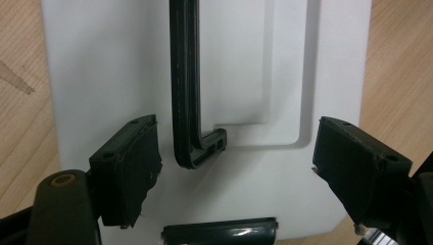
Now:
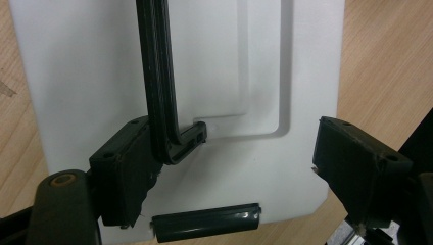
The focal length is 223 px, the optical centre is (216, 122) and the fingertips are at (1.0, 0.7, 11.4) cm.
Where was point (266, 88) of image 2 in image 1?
[288, 97]
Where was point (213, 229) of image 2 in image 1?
[227, 243]
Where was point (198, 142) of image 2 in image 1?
[218, 148]
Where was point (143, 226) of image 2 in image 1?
[153, 236]
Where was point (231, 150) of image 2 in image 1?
[250, 159]
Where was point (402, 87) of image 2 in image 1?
[422, 104]
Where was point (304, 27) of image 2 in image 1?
[330, 37]
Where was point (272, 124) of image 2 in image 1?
[292, 134]
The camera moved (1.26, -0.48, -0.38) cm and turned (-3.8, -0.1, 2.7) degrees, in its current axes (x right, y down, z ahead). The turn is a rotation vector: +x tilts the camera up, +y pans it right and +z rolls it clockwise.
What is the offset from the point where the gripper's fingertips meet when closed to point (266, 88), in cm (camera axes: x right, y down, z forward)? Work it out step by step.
Match in image 1: (288, 97)
Lens distortion: small
With the camera's turn undone = (288, 97) rotated by (3.8, 0.1, -2.7) degrees = (288, 78)
Shift in x = 288 - 266 = 22 px
Pixels from centre = 288 - 216 = 72 px
Depth = (focal length · move right - pixels from centre · move ahead) / shift = (223 · 1.26 - 72 · (-0.38)) / 22 = (280.98 - (-27.36)) / 22 = 308.34 / 22 = 14.0 cm
Right of the camera = (x - centre x) · depth / focal length = (266 - 216) · 14.0 / 223 = 3.1 cm
Down from the camera = (y - centre y) · depth / focal length = (88 - 122) · 14.0 / 223 = -2.1 cm
Offset = (right, down, depth) - fingertips = (3.1, -2.1, 14.0) - (1.0, 0.7, 11.4) = (2.1, -2.8, 2.6) cm
Would closing now pinch that exact spot? no
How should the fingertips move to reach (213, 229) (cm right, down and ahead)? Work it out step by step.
Match in image 1: (227, 243)
Lens distortion: small
With the camera's turn undone = (227, 243) rotated by (3.8, 0.1, -2.7) degrees = (232, 224)
Shift in x = 232 - 213 = 19 px
Pixels from centre = 232 - 216 = 16 px
Depth = (focal length · move right - pixels from centre · move ahead) / shift = (223 · 1.26 - 16 · (-0.38)) / 19 = (280.98 - (-6.08)) / 19 = 287.06 / 19 = 15.1 cm
Right of the camera = (x - centre x) · depth / focal length = (213 - 216) · 15.1 / 223 = -0.2 cm
Down from the camera = (y - centre y) · depth / focal length = (229 - 122) · 15.1 / 223 = 7.2 cm
Offset = (right, down, depth) - fingertips = (-0.2, 7.2, 15.1) - (1.0, 0.7, 11.4) = (-1.2, 6.5, 3.7) cm
Would closing now pinch that exact spot? no
